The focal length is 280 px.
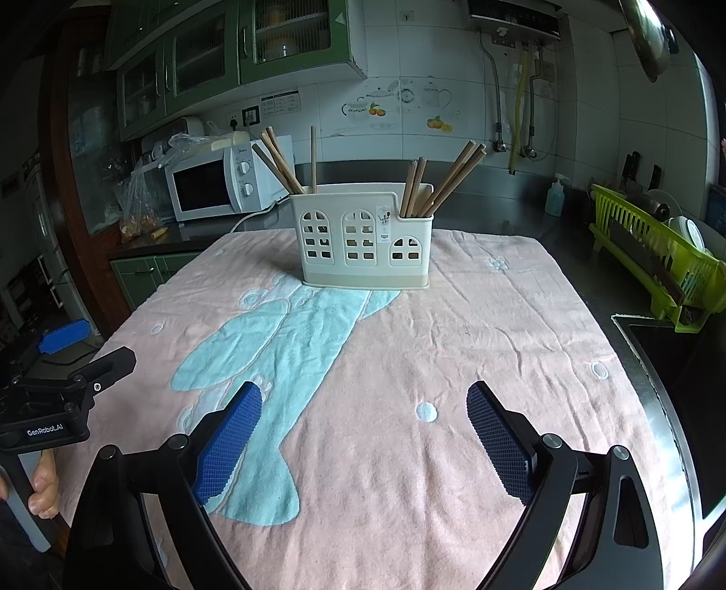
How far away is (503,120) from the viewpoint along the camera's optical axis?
31.54 inches

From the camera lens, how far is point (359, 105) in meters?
0.89

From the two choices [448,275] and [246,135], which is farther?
[246,135]

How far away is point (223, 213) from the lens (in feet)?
2.83

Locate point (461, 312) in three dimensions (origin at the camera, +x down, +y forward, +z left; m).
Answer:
(0.004, 0.355, -0.132)

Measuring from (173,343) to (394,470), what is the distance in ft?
1.09

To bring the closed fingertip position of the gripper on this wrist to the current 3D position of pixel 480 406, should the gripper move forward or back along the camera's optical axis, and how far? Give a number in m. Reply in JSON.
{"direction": "back", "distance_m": 0.035}

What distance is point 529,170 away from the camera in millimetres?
893

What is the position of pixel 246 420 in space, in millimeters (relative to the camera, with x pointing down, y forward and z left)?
(43, 95, 45)

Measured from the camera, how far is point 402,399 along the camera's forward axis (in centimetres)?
25.4

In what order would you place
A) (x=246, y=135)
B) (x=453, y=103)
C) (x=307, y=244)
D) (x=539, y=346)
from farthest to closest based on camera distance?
(x=246, y=135), (x=453, y=103), (x=307, y=244), (x=539, y=346)

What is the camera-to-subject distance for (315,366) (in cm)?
29.4

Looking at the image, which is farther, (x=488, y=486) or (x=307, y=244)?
(x=307, y=244)

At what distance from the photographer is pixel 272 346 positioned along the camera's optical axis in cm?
32.2

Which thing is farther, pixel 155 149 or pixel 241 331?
pixel 155 149

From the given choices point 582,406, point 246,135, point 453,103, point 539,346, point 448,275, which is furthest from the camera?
point 246,135

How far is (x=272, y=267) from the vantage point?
486 mm

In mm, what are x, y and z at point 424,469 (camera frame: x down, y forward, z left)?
(129, 194, -50)

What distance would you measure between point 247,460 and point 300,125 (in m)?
1.18

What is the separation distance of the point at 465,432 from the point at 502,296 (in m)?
0.24

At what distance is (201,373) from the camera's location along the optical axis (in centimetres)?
28.5

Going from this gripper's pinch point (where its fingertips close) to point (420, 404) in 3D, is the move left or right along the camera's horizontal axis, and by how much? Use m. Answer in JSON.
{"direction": "right", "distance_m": 0.054}

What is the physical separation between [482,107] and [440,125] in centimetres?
19.5

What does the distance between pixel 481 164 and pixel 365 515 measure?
3.803ft

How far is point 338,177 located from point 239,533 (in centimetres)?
116.1

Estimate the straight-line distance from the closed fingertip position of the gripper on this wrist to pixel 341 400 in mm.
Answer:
140

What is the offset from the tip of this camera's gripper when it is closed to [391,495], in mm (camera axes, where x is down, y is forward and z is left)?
(106, 50, -22)
